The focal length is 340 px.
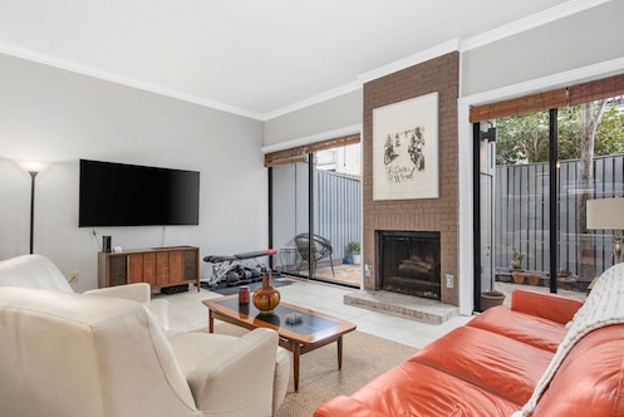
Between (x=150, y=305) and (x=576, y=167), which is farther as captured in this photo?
(x=576, y=167)

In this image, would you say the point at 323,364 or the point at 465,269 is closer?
the point at 323,364

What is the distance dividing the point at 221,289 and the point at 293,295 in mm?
1182

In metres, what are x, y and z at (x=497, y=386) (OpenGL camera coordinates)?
(0.77, -0.73, -1.29)

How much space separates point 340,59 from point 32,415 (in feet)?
13.0

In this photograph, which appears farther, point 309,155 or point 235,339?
point 309,155

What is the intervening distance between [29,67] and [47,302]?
14.2 ft

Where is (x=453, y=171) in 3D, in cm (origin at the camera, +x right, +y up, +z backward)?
(157, 40, -358)

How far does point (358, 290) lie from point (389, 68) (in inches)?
115

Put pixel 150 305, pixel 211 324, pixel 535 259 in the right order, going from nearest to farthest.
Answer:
pixel 150 305
pixel 211 324
pixel 535 259

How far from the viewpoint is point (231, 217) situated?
5836 millimetres

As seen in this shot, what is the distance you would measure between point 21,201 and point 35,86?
1.33 meters

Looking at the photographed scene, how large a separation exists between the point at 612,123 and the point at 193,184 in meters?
5.07

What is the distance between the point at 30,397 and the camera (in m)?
1.06

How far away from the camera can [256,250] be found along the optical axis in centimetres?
608

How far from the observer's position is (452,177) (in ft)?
11.8

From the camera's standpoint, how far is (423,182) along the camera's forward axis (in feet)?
12.5

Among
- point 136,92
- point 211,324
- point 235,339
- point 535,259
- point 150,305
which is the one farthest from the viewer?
point 136,92

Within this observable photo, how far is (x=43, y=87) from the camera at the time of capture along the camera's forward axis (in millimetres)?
4198

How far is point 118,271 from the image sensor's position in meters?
4.31

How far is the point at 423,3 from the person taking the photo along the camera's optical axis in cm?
290

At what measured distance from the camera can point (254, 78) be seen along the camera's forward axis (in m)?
4.62

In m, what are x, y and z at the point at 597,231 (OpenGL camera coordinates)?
(2.65, -0.22, -2.89)
